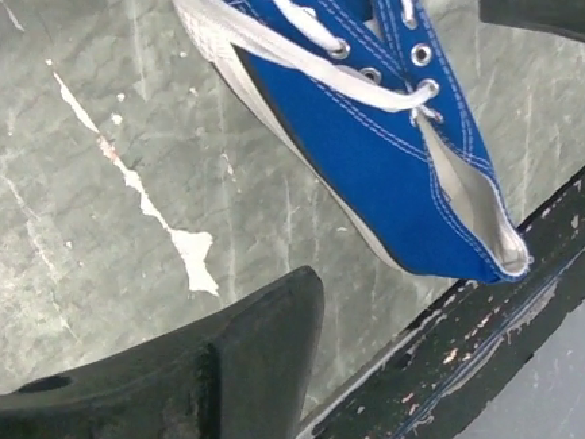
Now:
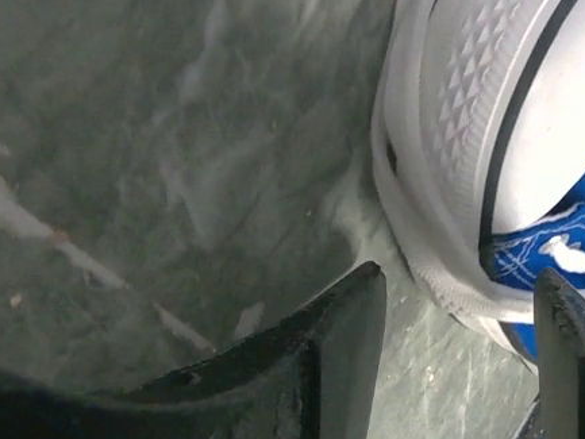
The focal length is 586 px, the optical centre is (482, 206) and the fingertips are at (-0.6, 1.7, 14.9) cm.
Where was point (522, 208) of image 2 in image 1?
out of view
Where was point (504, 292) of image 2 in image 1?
[220, 6]
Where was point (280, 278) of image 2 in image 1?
out of view
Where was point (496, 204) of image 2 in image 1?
out of view
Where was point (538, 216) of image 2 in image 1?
out of view
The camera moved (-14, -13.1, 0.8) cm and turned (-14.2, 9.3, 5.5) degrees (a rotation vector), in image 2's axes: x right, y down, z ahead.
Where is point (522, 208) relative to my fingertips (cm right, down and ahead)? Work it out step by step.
Match in image 1: out of view, so can't triangulate
Depth: about 14.5 cm
Right of the camera = (x - centre x) * depth / focal length = (522 - 482) * 14.5 / 586 = 1.0 cm
Down from the camera = (y - centre y) * depth / focal length = (208 - 206) * 14.5 / 586 = 0.0 cm
From the fingertips = (right, down, depth) - fingertips = (1.0, 0.0, 14.5) - (-0.6, 1.7, 14.9) = (1.6, -1.7, -0.4) cm
Would the fingertips close on that exact spot? maybe
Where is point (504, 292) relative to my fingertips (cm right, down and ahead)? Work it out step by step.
Match in image 1: (220, 6)
Lens distortion: small
Without the rotation = (220, 6) rotated by (14.2, -9.3, -5.5) degrees = (19, -169)
Disparity in x = 19 - 504 = -485 px
Pixels from centre = 19 - 482 = -463 px
Depth = (focal length * move right - pixels from centre * move ahead) / disparity = (586 * (-14) - (-463) * 0.8) / (-485) = (-8204 - (-370.4)) / (-485) = -7833.6 / (-485) = 16.2 cm
Right of the camera = (x - centre x) * depth / focal length = (504 - 482) * 16.2 / 586 = 0.6 cm
Down from the camera = (y - centre y) * depth / focal length = (292 - 206) * 16.2 / 586 = 2.4 cm
From the fingertips = (right, down, depth) - fingertips = (0.6, 2.4, 16.2) - (-0.6, 1.7, 14.9) = (1.2, 0.7, 1.3) cm
Would the fingertips close on that exact spot? maybe
